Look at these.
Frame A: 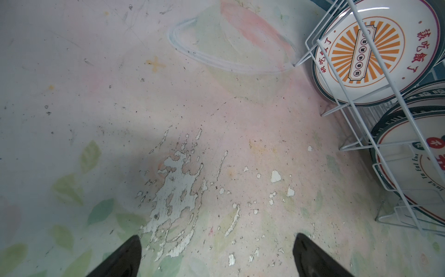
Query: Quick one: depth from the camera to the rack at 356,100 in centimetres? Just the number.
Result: 28.7
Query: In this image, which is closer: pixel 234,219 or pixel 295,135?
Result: pixel 234,219
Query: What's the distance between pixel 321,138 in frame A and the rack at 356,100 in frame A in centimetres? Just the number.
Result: 8.4
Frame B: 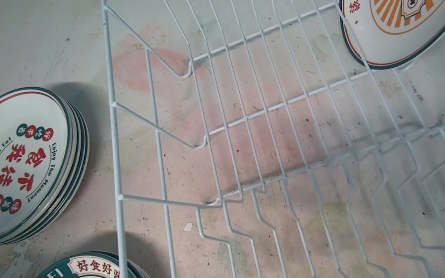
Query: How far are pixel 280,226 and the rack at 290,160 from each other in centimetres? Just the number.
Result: 7.4
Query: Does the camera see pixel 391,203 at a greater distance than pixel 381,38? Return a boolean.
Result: false
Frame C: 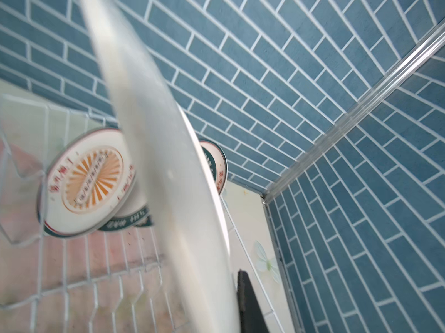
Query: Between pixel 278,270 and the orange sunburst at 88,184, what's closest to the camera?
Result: orange sunburst at 88,184
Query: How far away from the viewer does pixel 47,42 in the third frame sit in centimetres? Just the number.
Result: 42.7
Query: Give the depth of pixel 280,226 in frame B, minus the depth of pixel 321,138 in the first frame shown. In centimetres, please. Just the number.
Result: -5.9
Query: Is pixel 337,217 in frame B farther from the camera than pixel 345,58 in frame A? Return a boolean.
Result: false
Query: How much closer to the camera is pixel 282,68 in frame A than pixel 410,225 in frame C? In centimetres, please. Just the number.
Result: 6.5
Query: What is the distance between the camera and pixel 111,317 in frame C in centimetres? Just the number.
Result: 27.7
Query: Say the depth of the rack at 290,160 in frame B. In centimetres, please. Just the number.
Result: 27.6
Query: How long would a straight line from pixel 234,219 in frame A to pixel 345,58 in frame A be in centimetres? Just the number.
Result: 34.2
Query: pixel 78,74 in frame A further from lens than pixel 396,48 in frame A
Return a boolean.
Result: false
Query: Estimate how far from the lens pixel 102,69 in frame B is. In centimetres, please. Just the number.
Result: 44.9
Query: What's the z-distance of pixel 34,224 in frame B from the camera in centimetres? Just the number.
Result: 31.8
